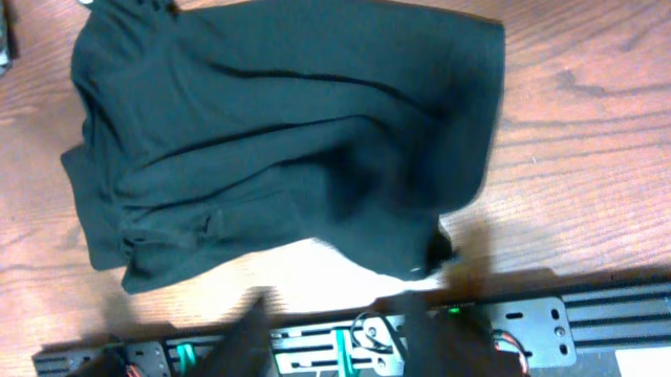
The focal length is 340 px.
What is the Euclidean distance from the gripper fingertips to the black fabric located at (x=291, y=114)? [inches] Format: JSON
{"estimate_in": 13.0}
